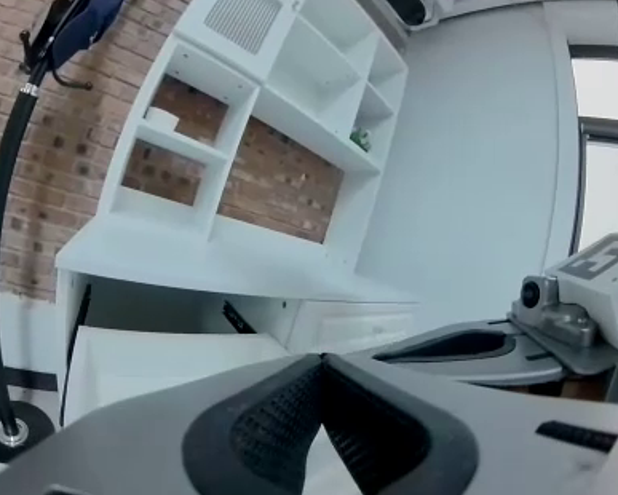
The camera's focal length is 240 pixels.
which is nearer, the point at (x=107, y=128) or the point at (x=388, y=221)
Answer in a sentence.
Of the point at (x=107, y=128) and the point at (x=388, y=221), nearest the camera position is the point at (x=107, y=128).
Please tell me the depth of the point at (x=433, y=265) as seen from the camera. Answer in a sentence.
As far as I can tell, the point at (x=433, y=265) is 121.0 centimeters from the camera.
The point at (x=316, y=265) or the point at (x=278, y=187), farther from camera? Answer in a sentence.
Between the point at (x=316, y=265) and the point at (x=278, y=187), the greater distance from the camera belongs to the point at (x=278, y=187).
